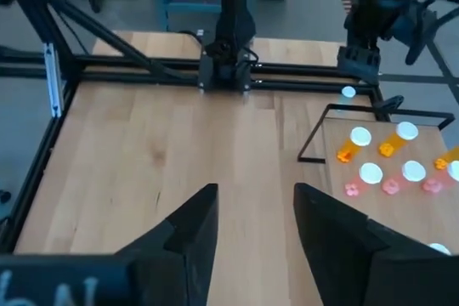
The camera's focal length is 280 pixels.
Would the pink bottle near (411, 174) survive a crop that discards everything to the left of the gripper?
Yes.
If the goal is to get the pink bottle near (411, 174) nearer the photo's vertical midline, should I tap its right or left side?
Right.
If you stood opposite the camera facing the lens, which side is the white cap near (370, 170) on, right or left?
Left.
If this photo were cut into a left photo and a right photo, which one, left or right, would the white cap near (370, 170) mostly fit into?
Right.
